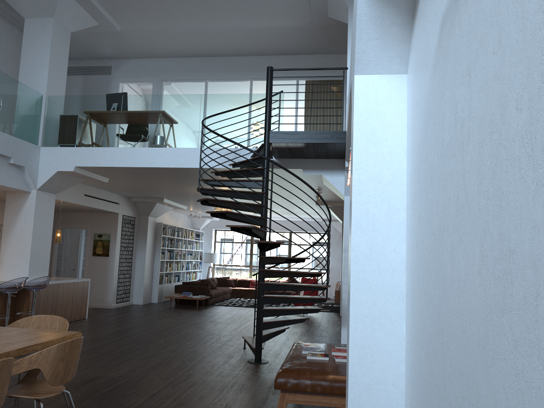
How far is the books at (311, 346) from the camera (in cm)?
547.7
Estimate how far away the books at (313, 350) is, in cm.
515.6
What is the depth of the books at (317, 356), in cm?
488.7
